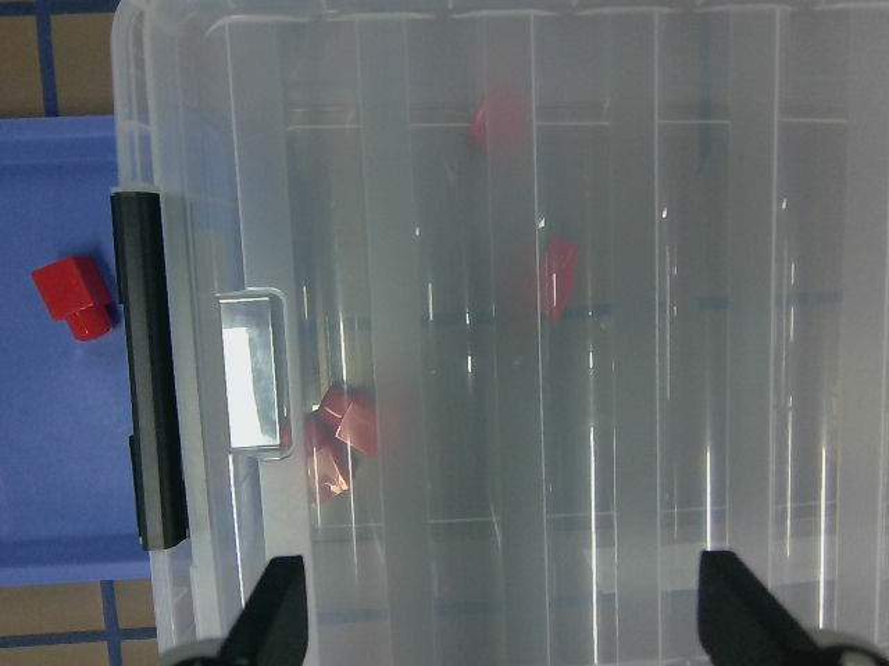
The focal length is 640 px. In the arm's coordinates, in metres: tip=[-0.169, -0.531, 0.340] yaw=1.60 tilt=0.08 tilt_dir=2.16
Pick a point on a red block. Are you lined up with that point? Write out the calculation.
Red block: pixel (72, 287)
Spot straight below the gripper: (438, 380)
Offset right in the image ≈ -0.254 m
Offset up in the image ≈ 0.076 m
Image right, in the arm's axes = (cos(yaw), sin(yaw)) = (cos(1.60), sin(1.60)) = (-0.029, 1.000)
Image up, in the arm's axes = (-sin(yaw), cos(yaw)) = (-1.000, -0.029)
Move = offset right * image right + offset up * image up = -0.254 * (-0.029, 1.000) + 0.076 * (-1.000, -0.029) = (-0.069, -0.256) m
Goal = tip + move = (-0.169, -0.531) + (-0.069, -0.256) = (-0.238, -0.787) m
Distance to move = sqrt((-0.069)^2 + (-0.256)^2) = 0.265 m
Lined up (within 0.02 m)? 0.265 >= 0.02, so no
